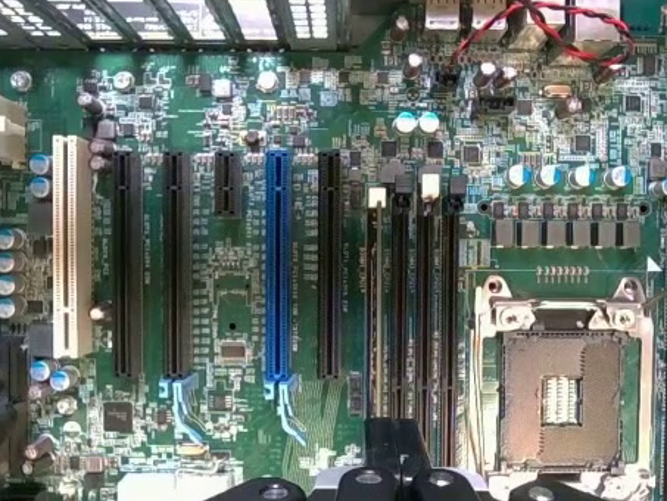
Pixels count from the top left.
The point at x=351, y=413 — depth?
236 millimeters

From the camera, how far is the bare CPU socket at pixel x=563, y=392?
235 millimeters

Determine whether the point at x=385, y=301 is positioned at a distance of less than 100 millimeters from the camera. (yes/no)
No

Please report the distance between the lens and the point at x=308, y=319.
237 millimeters

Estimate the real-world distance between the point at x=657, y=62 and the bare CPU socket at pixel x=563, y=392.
142 millimeters

